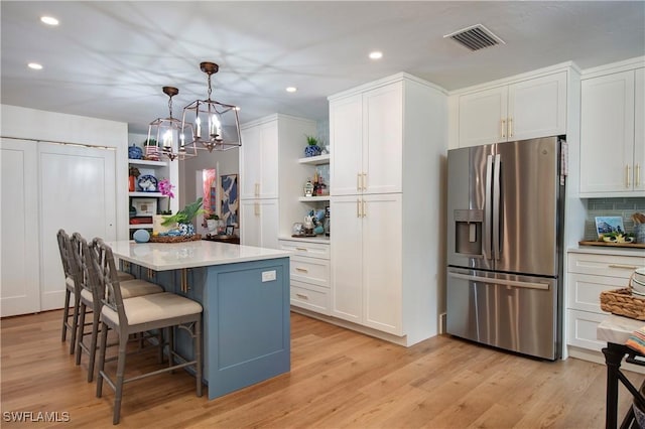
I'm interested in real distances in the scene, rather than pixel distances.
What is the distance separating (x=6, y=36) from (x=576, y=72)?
4197 mm

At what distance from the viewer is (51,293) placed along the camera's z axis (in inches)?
176

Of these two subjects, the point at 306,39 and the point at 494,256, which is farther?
the point at 494,256

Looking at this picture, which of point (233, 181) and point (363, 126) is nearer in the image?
point (363, 126)

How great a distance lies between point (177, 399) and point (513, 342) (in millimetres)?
2546

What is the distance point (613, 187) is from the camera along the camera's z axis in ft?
9.82

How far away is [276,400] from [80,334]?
1.68 meters

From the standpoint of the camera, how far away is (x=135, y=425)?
2.08 metres

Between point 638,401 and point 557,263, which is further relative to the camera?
point 557,263

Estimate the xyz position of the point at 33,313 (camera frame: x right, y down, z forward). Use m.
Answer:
(-3.31, 1.14, 4.32)

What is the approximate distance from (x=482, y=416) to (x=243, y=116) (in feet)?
12.8

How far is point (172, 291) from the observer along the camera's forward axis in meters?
2.88

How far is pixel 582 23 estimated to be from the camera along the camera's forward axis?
2346 mm

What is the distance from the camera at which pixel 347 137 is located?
12.2ft

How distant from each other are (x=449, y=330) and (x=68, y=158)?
4.73 meters

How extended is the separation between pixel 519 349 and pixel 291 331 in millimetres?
2000

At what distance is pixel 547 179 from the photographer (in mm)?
2861

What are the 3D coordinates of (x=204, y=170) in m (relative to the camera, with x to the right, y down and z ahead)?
(-2.16, -0.80, 6.88)

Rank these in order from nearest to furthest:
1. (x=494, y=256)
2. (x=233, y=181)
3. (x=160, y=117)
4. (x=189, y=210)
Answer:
(x=494, y=256)
(x=189, y=210)
(x=160, y=117)
(x=233, y=181)

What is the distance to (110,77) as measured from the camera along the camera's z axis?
3.24m

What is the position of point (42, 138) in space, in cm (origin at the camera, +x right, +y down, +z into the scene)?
(-324, -88, 436)

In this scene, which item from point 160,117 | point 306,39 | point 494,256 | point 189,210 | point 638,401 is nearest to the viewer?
point 638,401

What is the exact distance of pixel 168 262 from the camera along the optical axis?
2223 millimetres
